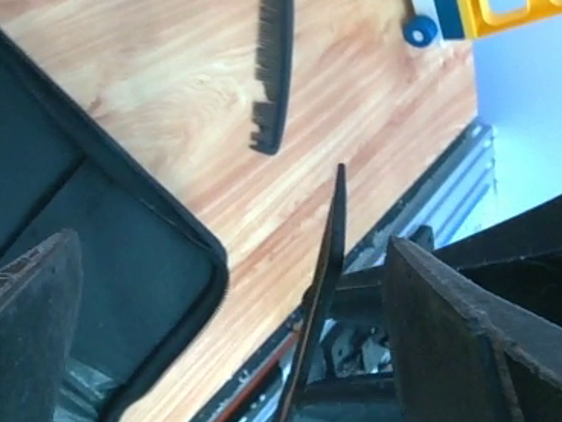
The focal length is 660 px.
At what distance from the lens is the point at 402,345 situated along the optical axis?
135mm

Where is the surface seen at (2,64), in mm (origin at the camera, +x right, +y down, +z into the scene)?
(-104, -55, 237)

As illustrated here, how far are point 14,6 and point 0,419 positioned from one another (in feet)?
0.741

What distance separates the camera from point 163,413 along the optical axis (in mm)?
391

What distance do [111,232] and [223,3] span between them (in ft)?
0.533

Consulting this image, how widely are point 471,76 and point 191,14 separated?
44.9 centimetres

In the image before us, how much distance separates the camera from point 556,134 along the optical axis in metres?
0.761

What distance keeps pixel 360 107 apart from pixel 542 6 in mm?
160

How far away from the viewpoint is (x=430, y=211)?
2.213 feet

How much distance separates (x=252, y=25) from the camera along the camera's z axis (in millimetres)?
408

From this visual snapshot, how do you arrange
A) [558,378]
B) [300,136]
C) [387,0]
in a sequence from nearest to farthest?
[558,378] < [300,136] < [387,0]

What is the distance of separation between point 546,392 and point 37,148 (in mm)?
232

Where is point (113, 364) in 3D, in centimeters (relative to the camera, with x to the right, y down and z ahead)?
(-8.6, 7.8, 33.6)

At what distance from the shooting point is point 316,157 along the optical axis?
49.0cm

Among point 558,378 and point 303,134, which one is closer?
point 558,378

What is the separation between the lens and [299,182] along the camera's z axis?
476 millimetres

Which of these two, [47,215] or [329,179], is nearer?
[47,215]

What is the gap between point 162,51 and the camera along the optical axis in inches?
13.77

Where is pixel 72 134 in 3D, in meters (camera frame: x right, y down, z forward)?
(-0.085, -0.031, 0.261)

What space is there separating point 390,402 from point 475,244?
4.7 cm

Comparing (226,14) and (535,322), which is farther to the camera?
(226,14)

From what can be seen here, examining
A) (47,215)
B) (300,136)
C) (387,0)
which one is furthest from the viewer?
(387,0)

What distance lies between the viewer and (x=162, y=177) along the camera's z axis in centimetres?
36.4
